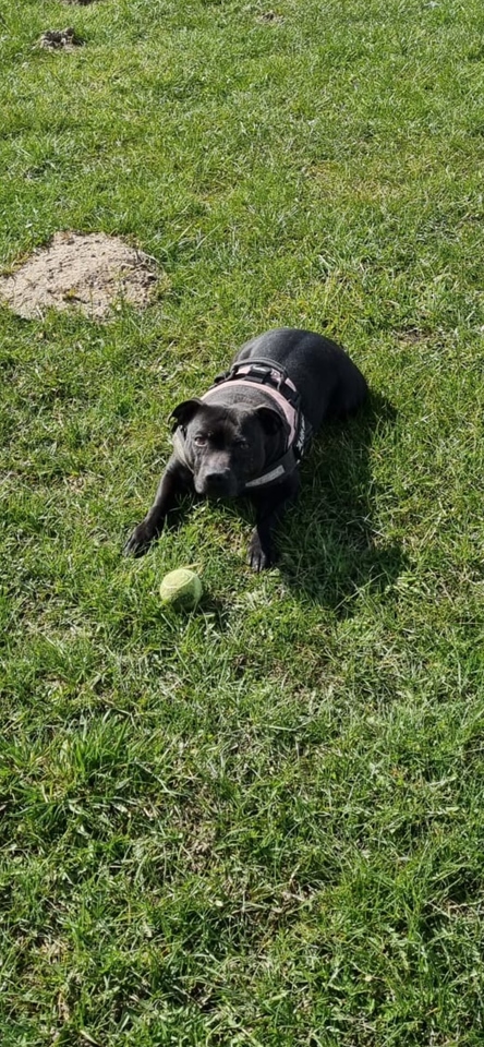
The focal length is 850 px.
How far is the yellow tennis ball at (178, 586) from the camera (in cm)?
316.0
